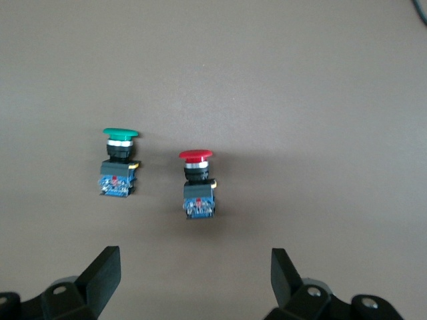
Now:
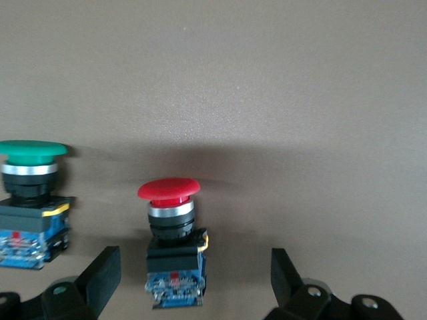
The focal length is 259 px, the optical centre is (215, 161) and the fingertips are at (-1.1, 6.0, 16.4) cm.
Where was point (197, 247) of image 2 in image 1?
[210, 185]
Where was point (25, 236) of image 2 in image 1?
[119, 178]
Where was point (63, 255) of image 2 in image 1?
[132, 194]
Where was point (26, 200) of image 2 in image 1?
[119, 159]
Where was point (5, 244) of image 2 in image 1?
[109, 183]
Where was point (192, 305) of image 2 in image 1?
[208, 217]
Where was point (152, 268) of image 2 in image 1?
[186, 195]
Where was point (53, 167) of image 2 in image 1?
[131, 143]
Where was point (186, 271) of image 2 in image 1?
[204, 197]
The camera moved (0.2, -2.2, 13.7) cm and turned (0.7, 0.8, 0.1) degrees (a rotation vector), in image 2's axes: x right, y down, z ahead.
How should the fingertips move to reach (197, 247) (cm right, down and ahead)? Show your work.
Match in image 1: (210, 185)
Lens distortion: small
Without the rotation = (210, 185) rotated by (-0.7, -0.8, -0.1) degrees = (206, 188)
Disparity in y = 188 - 247 = -59 px
Pixels from centre = 188 - 161 = 27 px
Depth = (focal length * move down - pixels from centre * move ahead) / disparity = (259 * (-2.2) - 27 * 13.7) / (-59) = (-569.8 - 369.9) / (-59) = -939.7 / (-59) = 15.9 cm
Right of the camera = (x - centre x) * depth / focal length = (197 - 215) * 15.9 / 259 = -1.1 cm
Down from the camera = (y - centre y) * depth / focal length = (247 - 161) * 15.9 / 259 = 5.3 cm
Offset = (right, down, depth) - fingertips = (-1.1, 5.3, 15.9) - (-1.1, 6.0, 16.4) = (0.0, -0.7, -0.5) cm
If I closed now, would that point be between the fingertips? yes
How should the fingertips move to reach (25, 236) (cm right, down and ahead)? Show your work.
Match in image 1: (119, 178)
Lens distortion: small
Without the rotation = (119, 178) rotated by (-0.7, -0.8, -0.1) degrees = (115, 181)
Disparity in x = 115 - 25 = 90 px
Pixels from centre = 115 - 215 = -100 px
Depth = (focal length * move right - pixels from centre * move ahead) / disparity = (259 * 0.2 - (-100) * 13.7) / 90 = (51.8 - (-1370)) / 90 = 1421.8 / 90 = 15.8 cm
Right of the camera ~ -11.8 cm
Down from the camera ~ 4.7 cm
Offset = (right, down, depth) - fingertips = (-11.8, 4.7, 15.8) - (-1.1, 6.0, 16.4) = (-10.7, -1.3, -0.6) cm
If I closed now, would that point be between the fingertips? no
